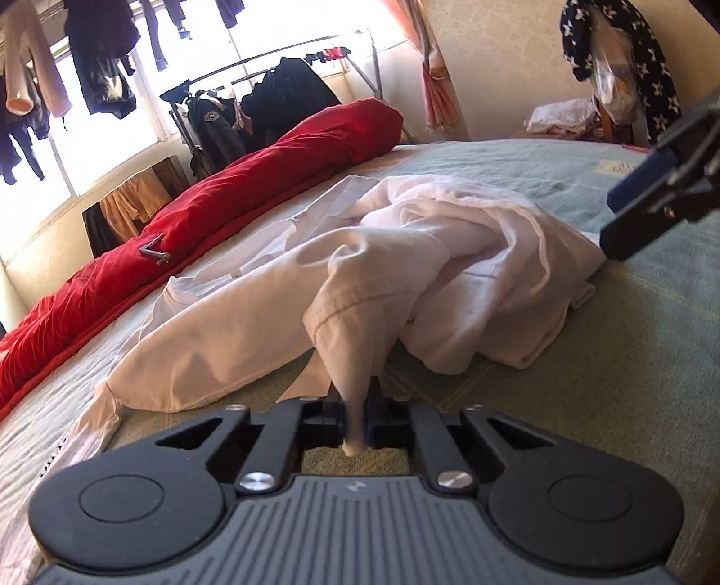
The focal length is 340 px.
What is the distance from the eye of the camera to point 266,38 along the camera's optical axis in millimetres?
2001

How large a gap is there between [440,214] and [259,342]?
0.443 ft

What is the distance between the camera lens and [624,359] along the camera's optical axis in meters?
0.131

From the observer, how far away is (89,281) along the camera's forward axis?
0.640 metres

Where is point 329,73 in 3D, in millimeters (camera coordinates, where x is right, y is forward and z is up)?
(-225, 2346, 1947)

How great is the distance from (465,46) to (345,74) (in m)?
1.359

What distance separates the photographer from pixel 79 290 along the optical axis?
64.2cm

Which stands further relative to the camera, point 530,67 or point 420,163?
point 530,67

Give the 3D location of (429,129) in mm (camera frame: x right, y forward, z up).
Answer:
(505, 2055, 1201)

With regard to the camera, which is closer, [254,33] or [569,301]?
[569,301]

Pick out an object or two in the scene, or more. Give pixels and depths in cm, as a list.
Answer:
- white shirt (405,270): 14.5 cm

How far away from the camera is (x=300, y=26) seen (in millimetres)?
2087

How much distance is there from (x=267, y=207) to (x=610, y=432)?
2.590 feet

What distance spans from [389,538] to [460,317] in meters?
0.124

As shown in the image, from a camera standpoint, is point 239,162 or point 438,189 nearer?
point 438,189

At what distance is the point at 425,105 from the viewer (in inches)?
73.74

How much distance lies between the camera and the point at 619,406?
11.3 centimetres

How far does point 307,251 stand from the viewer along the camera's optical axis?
15.9 centimetres
